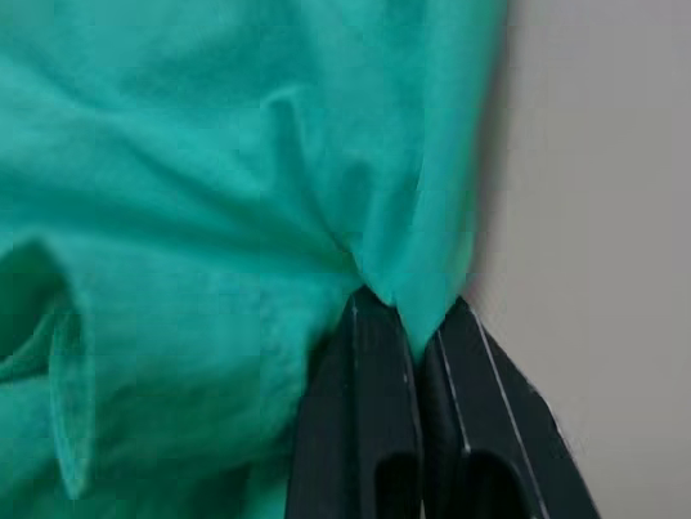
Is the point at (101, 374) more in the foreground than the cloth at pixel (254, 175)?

yes

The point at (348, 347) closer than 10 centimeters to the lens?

yes

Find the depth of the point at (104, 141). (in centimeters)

It's 9 centimeters away.

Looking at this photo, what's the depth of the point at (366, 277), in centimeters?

About 8 centimeters from the camera.

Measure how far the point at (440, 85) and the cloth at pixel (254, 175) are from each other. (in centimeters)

About 4 centimeters.

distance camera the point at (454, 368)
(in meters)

Somewhere near 0.07 meters.

